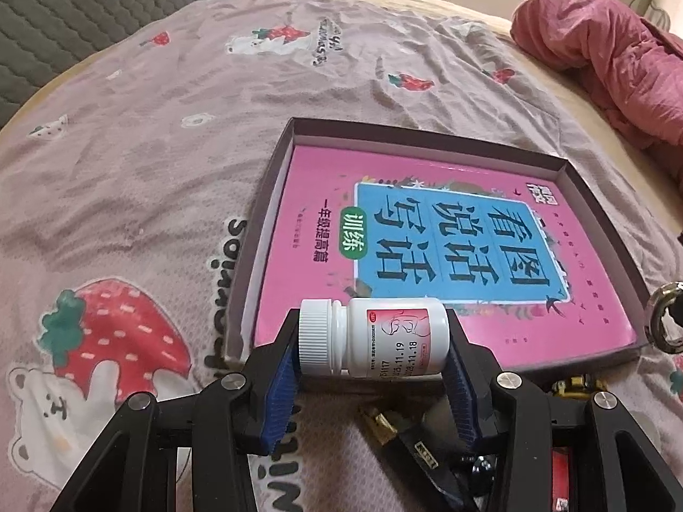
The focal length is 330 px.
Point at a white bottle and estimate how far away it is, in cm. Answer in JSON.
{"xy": [381, 339], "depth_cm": 9.6}
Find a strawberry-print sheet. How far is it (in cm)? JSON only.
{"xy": [98, 230], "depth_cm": 19.0}
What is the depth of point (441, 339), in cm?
9.7
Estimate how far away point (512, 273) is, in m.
0.237
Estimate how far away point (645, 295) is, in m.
0.207
